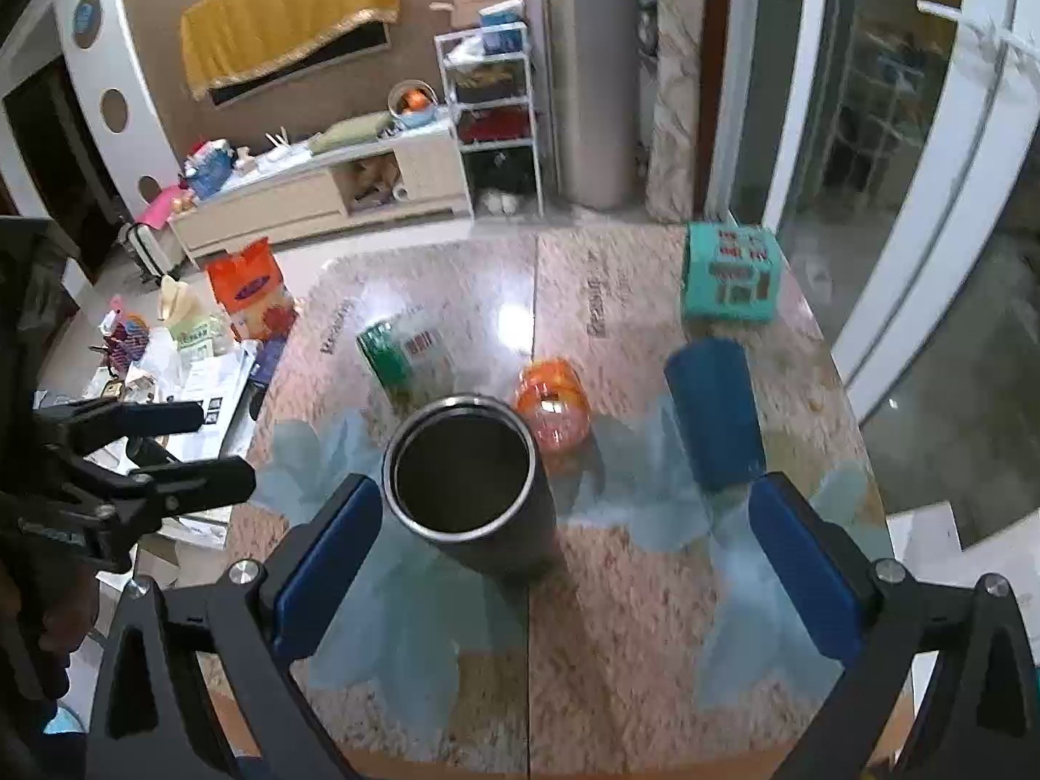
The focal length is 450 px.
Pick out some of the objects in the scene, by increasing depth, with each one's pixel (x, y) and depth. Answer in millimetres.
- dark metal cup: [465, 474], 236 mm
- orange-capped plastic bottle: [550, 396], 331 mm
- dark blue cup: [708, 380], 333 mm
- teal box: [731, 272], 384 mm
- orange snack bag: [249, 284], 782 mm
- white wooden cabinet: [305, 198], 1700 mm

